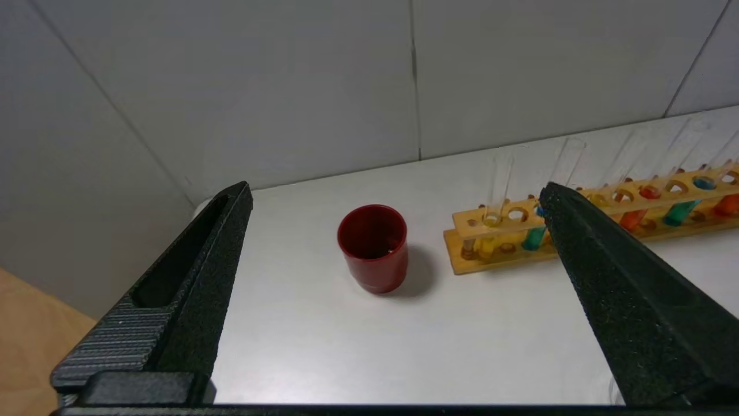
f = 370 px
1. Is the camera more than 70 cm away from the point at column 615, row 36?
No.
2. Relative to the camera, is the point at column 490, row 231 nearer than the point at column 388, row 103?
Yes.
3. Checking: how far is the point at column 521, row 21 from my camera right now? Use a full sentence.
The point at column 521, row 21 has a depth from the camera of 46.3 cm.
